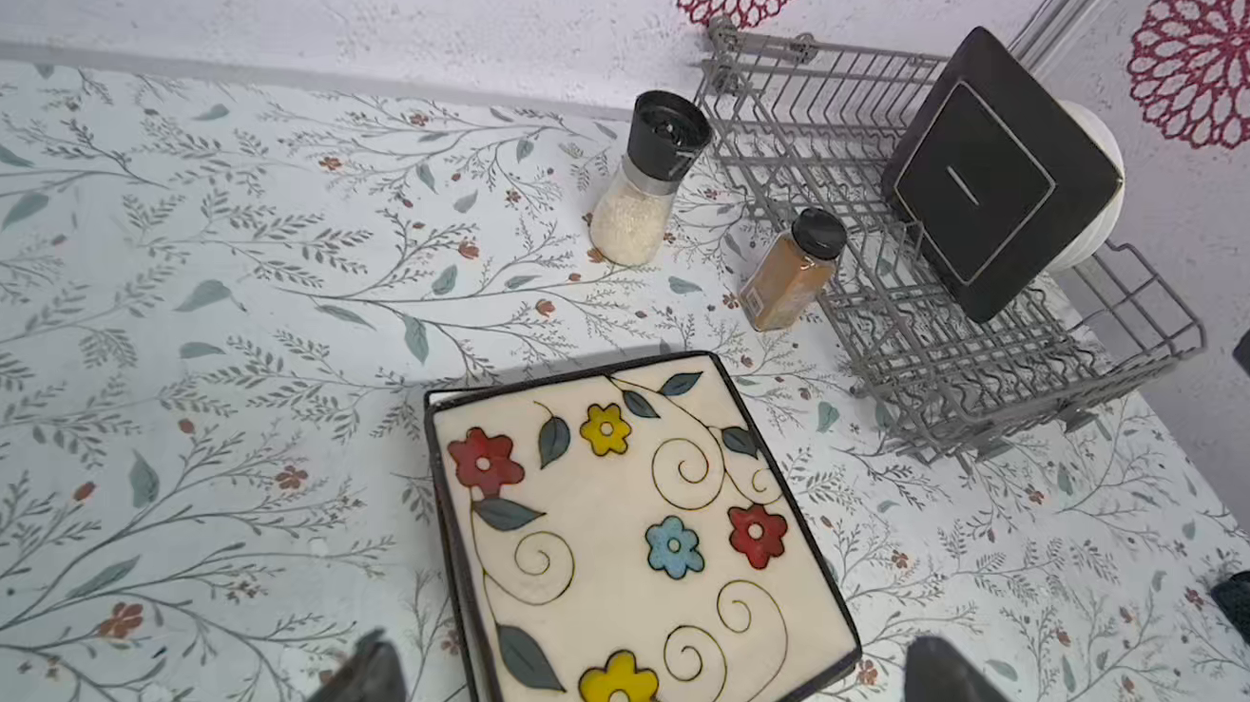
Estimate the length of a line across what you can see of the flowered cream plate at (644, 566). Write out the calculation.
Actual size ~ 21.9 cm
Opposite edges: (460, 622), (819, 552)
Size in the image = sqrt((819 - 460)**2 + (622 - 552)**2) = 366 px
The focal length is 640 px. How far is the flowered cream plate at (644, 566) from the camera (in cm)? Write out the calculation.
Distance from the camera = focal length * actual size / size in the image = 640 * 21.9 / 366 = 38.3 cm
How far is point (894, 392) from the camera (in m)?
0.572
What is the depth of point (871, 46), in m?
0.797
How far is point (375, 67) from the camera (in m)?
0.600
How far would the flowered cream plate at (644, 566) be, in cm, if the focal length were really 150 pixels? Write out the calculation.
Distance from the camera = focal length * actual size / size in the image = 150 * 21.9 / 366 = 9.0 cm
